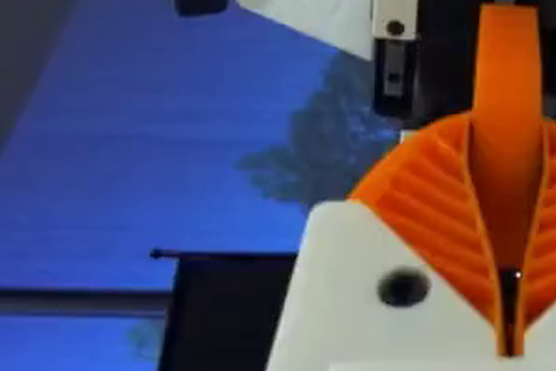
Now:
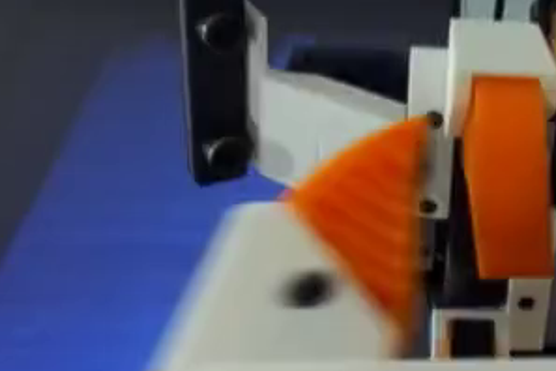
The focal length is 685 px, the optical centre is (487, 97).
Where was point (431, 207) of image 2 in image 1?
[399, 28]
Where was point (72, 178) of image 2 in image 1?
[67, 68]
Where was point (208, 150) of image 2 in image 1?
out of view
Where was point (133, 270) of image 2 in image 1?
[131, 159]
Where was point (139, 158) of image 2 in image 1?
[134, 50]
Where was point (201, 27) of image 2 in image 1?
out of view
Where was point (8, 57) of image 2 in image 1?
out of view
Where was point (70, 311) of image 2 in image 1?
[70, 196]
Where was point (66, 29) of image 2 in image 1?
out of view
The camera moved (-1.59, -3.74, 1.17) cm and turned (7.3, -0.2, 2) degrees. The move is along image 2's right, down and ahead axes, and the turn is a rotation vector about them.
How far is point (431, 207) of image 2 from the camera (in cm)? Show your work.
Same point in image 1: (399, 28)
Lens distortion: small
Without the rotation = (399, 28) rotated by (-7.3, 0.2, -2) degrees = (401, 119)
Parallax in y = 119 - 207 = -88 px
Pixels from centre = 119 - 97 = 22 px
Depth = (focal length × move down - pixels from centre × move ahead) / parallax = (685 × (-3.74) - 22 × 1.17) / (-88) = (-2561.9 - 25.74) / (-88) = -2587.64 / (-88) = 29.4 cm
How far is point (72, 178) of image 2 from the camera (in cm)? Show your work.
Same point in image 1: (67, 68)
Lens distortion: small
Without the rotation = (67, 68) rotated by (-7.3, 0.2, -2) degrees = (69, 170)
Parallax in y = 170 - 178 = -8 px, too small to triangulate
Depth ≈ 300.2 cm
